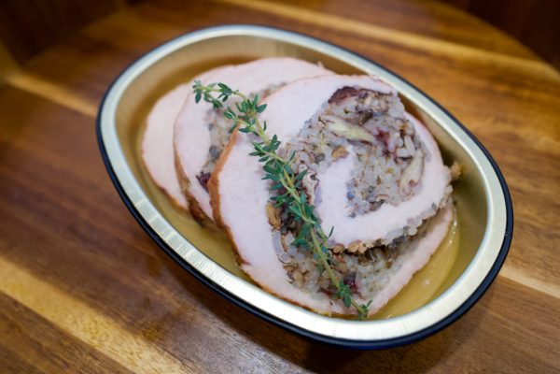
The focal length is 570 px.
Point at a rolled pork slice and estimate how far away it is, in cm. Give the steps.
Location: (334, 188)
Endpoints: (265, 289), (403, 107)
Apparent size = √((403 - 265)² + (289 - 107)²) = 228 px
Actual size ≈ 11.1 cm
Depth = focal length × actual size / apparent size = 570 × 11.1 / 228 = 27.8 cm
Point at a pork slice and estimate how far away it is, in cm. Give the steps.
Location: (374, 225)
Endpoints: (216, 169), (445, 233)
Apparent size = √((445 - 216)² + (233 - 169)²) = 238 px
Actual size ≈ 11.5 cm
Depth = focal length × actual size / apparent size = 570 × 11.5 / 238 = 27.5 cm
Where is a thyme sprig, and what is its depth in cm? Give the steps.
Location: (281, 181)
Endpoints: (221, 84), (363, 318)
Apparent size = √((363 - 221)² + (318 - 84)²) = 274 px
Actual size ≈ 12.4 cm
Depth = focal length × actual size / apparent size = 570 × 12.4 / 274 = 25.8 cm
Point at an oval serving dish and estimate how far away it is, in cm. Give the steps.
Location: (215, 250)
Endpoints: (103, 101), (497, 269)
Apparent size = √((497 - 103)² + (269 - 101)²) = 428 px
Actual size ≈ 22.3 cm
Depth = focal length × actual size / apparent size = 570 × 22.3 / 428 = 29.7 cm
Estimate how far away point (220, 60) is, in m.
0.376
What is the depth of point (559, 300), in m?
0.286
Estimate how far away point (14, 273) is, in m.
0.316
